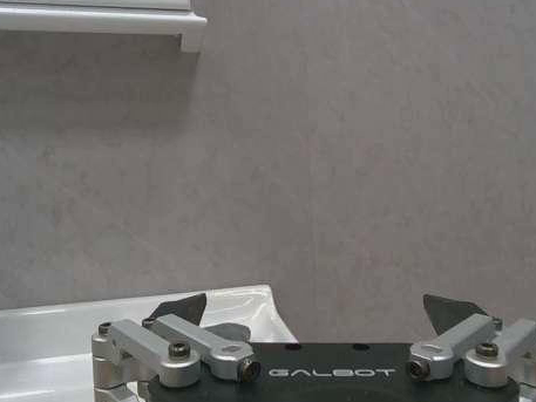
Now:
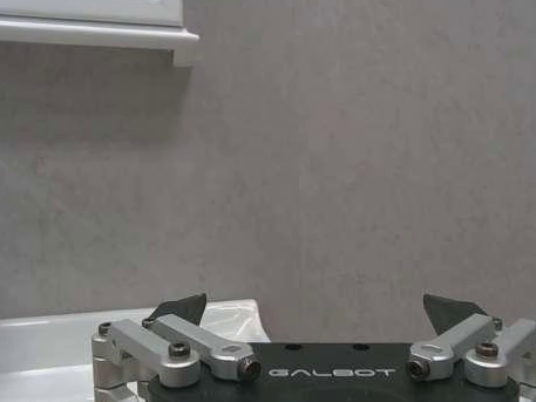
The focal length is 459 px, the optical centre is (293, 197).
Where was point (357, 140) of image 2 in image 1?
[367, 122]
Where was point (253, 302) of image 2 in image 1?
[267, 288]
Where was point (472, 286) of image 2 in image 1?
[486, 268]
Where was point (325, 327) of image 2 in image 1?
[339, 311]
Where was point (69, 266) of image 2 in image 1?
[83, 255]
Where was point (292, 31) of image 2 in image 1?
[300, 13]
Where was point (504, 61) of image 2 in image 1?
[517, 39]
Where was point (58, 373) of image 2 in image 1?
[75, 360]
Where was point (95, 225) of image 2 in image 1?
[108, 213]
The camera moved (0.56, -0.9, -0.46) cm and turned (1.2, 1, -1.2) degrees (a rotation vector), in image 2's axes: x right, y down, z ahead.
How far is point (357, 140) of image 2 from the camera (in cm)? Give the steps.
Same point in image 1: (367, 122)
Lens distortion: small
With the camera's turn undone = (367, 122) rotated by (-1.2, -1, 1.2) degrees = (360, 133)
Shift in y = 133 - 140 = -7 px, too small to triangulate
Depth: about 76.4 cm
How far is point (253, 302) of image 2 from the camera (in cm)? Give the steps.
Same point in image 1: (267, 288)
Lens distortion: small
With the camera's turn undone = (267, 288) rotated by (-1.2, -1, 1.2) degrees = (257, 297)
Shift in y = 297 - 302 = -5 px, too small to triangulate
Depth: about 69.7 cm
